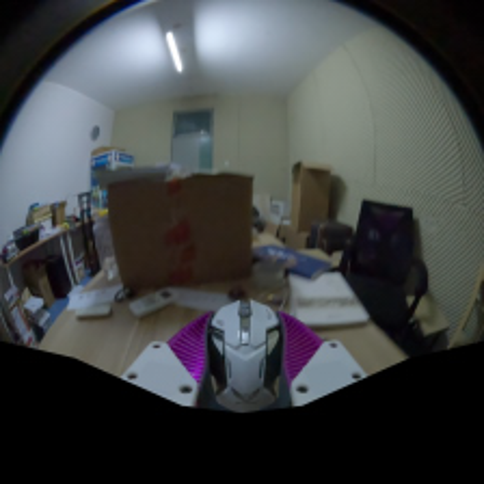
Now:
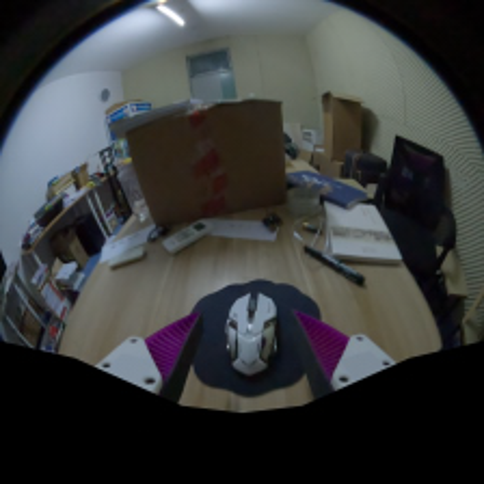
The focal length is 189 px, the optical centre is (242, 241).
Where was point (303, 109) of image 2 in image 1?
[273, 180]
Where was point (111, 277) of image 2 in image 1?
[77, 327]
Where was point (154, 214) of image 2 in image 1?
[123, 275]
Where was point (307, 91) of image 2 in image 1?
[279, 162]
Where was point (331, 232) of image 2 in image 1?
[296, 303]
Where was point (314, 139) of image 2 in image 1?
[281, 211]
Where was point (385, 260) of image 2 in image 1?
[351, 323]
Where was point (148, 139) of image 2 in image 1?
[126, 198]
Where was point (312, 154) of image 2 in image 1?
[278, 227]
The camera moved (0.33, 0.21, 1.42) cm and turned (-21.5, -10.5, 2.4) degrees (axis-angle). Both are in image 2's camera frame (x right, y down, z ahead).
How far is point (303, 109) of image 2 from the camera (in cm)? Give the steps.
Same point in image 1: (273, 180)
Lens distortion: too large to triangulate
Estimated depth ≈ 287.6 cm
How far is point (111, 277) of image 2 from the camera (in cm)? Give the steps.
Same point in image 1: (77, 327)
Lens distortion: too large to triangulate
Estimated depth ≈ 39.2 cm
